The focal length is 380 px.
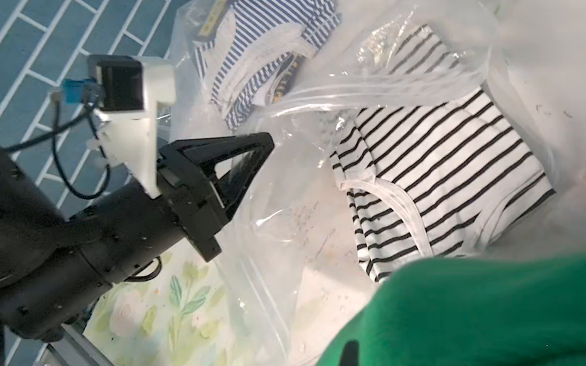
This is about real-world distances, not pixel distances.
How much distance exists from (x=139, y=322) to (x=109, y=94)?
1.513 feet

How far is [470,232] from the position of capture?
0.36m

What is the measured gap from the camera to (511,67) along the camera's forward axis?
39.5cm

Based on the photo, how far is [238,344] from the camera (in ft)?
1.72

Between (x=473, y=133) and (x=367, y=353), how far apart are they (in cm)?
35.3

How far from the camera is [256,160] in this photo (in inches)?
13.45

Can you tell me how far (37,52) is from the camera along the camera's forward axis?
0.66m

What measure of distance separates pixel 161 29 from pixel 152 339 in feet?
1.66

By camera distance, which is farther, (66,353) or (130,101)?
(66,353)

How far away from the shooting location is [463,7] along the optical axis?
0.46 metres

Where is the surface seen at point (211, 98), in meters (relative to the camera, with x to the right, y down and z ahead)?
(-0.131, -0.137, 0.680)

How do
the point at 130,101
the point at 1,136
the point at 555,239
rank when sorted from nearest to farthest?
the point at 130,101 < the point at 555,239 < the point at 1,136

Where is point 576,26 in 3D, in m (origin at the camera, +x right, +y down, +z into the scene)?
(0.324, -0.167, 0.362)

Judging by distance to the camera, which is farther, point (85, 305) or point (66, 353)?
point (66, 353)

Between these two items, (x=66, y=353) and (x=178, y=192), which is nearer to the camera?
(x=178, y=192)

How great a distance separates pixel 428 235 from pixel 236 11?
49.3 cm

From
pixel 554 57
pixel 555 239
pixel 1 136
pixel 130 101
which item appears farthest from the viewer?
pixel 1 136

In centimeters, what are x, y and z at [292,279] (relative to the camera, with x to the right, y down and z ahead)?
(0.5, 11.0, 49.9)

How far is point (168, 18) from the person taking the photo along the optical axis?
0.77 meters

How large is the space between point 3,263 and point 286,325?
29.5 cm

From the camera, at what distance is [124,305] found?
68.5 centimetres

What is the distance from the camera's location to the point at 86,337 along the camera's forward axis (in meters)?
0.71

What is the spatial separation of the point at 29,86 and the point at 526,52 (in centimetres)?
71.8
